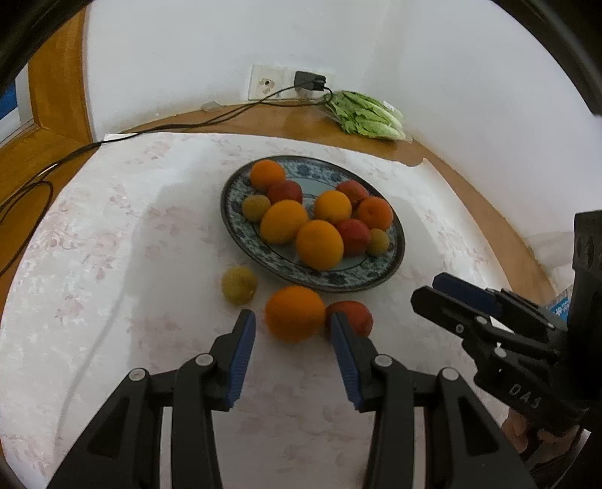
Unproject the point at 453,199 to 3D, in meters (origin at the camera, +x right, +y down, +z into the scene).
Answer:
(0.280, -0.101, 0.321)

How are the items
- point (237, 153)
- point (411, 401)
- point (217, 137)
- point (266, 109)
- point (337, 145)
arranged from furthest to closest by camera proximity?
1. point (266, 109)
2. point (337, 145)
3. point (217, 137)
4. point (237, 153)
5. point (411, 401)

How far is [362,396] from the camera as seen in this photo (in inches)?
2.51

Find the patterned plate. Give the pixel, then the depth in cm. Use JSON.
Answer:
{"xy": [391, 263], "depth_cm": 18.6}

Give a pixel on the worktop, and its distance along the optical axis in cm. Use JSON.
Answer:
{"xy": [113, 263], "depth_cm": 14.3}

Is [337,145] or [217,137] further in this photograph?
[337,145]

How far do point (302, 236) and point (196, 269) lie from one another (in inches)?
3.19

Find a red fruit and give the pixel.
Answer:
[354, 316]

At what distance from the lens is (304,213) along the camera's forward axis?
0.570 ft

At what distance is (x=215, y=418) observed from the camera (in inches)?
4.09

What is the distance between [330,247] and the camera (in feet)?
0.524

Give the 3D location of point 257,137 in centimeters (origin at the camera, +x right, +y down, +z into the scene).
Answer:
(-5.3, -18.2, 31.7)

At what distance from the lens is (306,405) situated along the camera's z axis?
0.120m

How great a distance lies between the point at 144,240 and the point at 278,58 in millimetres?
490

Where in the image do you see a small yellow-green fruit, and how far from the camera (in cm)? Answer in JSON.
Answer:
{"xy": [239, 284], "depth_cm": 14.1}

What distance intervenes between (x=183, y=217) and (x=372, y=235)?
0.542ft

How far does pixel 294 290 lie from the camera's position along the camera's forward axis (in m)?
0.134

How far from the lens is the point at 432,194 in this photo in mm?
333

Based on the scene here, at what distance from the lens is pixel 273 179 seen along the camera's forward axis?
0.202m

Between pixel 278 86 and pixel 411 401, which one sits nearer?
pixel 411 401

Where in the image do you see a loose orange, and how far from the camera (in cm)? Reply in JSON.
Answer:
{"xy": [295, 312], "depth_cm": 12.7}

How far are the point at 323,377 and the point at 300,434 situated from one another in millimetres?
41
